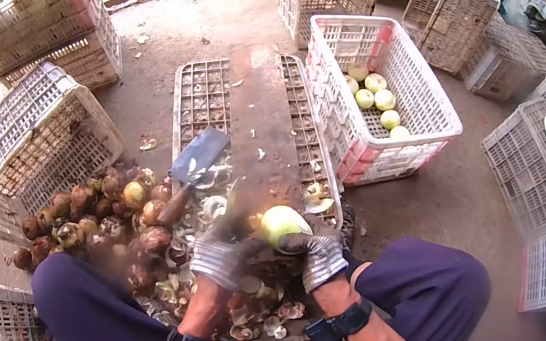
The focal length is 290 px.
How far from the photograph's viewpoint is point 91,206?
0.742m

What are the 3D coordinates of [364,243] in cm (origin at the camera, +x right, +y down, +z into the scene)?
(28.9, 22.5, 86.4)

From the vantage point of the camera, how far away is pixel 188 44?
116.4 cm

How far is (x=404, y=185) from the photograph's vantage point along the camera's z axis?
930 millimetres

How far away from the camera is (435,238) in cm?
87.7

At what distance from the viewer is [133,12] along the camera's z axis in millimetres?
1235

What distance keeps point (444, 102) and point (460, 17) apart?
0.557 meters

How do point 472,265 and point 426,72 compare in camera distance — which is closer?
point 472,265

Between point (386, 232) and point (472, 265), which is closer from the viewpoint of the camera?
point (472, 265)

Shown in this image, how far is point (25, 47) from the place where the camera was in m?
0.705

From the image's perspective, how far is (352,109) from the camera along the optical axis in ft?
2.406

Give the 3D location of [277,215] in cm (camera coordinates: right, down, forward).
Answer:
(0.7, 6.8, 43.6)

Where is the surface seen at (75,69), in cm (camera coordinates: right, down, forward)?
(-76.7, -40.4, 91.0)

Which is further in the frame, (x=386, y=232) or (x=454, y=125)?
(x=386, y=232)

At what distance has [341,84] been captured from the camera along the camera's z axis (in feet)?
2.514

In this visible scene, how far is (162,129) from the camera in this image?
99.0 cm

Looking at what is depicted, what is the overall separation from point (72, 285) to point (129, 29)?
1292mm

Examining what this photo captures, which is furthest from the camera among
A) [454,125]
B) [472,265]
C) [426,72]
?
[426,72]

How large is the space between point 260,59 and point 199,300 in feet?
1.951

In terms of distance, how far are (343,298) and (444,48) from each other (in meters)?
1.280

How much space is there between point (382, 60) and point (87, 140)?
46.81 inches

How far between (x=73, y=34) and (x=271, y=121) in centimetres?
79.2

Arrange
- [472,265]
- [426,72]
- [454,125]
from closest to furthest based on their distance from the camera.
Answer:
[472,265]
[454,125]
[426,72]
